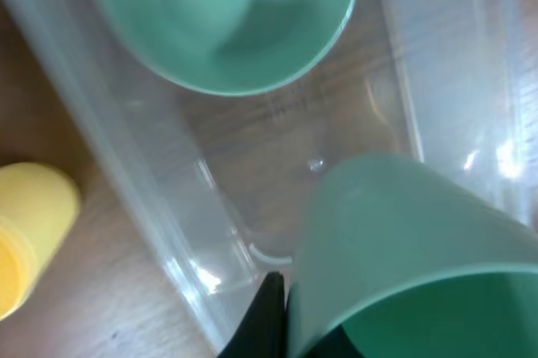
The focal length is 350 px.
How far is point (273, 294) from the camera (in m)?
0.08
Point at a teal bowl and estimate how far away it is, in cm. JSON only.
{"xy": [230, 33], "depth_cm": 20.2}
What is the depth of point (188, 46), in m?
0.20
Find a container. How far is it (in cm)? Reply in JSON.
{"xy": [215, 162], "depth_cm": 25.5}
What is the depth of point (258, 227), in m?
0.28
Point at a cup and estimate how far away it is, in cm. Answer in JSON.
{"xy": [14, 202], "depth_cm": 18.9}
